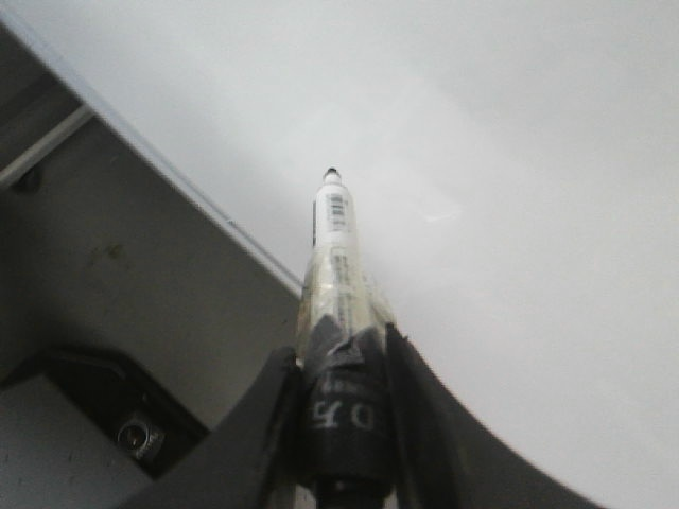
> How far does the point at 547,221 lie from the point of view of this shot (mm)? Roughly is fine.
Somewhere near 337 millimeters.
> Quick one: depth of the point at 334,411 (mm)? Roughly is fine.
About 88 millimeters.
> is the point at 423,317 behind the point at 25,238 depth-wise
(yes/no)
no
> Taking the point at 447,328 as the reference, how far behind it is the point at 82,275 in depth (mm)? Roughly is fine.
Around 737 millimeters deeper.
> Depth estimate for the point at 128,72, please. Measure in mm. Roughly is fine.
Around 477 millimeters.
